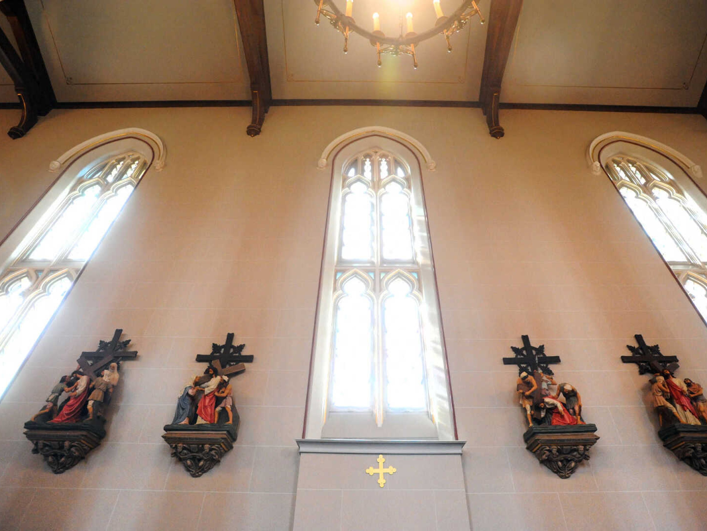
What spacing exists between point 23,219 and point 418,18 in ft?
21.7

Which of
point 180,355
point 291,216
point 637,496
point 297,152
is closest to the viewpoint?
point 637,496

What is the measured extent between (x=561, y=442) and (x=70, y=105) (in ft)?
30.5

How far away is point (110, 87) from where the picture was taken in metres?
8.62

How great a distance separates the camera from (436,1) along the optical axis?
17.9ft

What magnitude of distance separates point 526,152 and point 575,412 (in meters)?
4.61

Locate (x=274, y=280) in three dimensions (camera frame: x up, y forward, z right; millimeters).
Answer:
(-173, 5655, -931)

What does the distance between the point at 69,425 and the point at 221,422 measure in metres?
1.26

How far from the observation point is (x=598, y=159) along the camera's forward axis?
749 centimetres

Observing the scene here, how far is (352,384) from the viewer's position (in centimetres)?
479

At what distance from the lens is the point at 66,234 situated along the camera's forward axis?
6.61 meters

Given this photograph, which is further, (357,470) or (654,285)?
(654,285)

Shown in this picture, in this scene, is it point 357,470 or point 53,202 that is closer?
point 357,470

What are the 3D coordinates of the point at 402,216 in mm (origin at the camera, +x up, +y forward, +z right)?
(697, 6729, 691)

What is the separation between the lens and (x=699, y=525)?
12.3ft

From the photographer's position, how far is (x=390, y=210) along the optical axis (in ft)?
22.4

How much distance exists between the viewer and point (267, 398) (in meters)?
4.59

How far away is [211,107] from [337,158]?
2830 millimetres

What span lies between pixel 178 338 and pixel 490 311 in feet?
11.1

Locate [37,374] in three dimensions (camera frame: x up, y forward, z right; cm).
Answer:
(-109, 485, -315)

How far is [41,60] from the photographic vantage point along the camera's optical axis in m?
8.40

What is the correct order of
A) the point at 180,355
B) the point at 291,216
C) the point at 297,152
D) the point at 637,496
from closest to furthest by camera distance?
the point at 637,496 < the point at 180,355 < the point at 291,216 < the point at 297,152

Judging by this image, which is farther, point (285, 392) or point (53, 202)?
point (53, 202)
